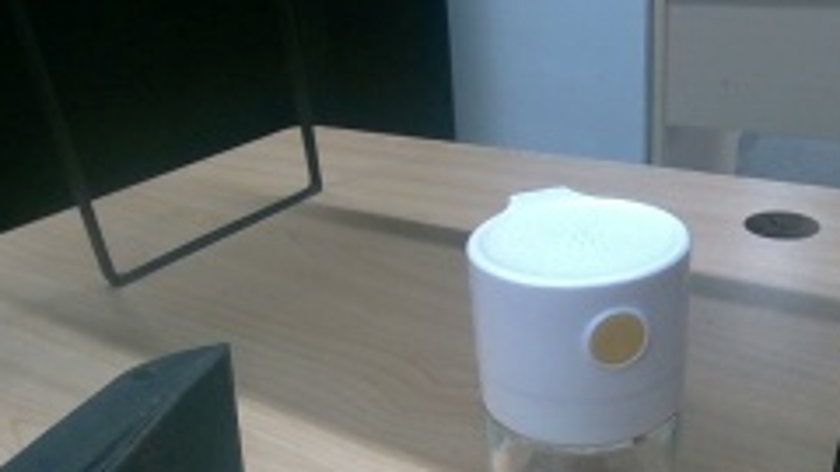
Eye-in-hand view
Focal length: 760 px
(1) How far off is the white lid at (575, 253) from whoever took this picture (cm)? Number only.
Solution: 21.3
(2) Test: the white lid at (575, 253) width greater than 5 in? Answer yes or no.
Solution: no
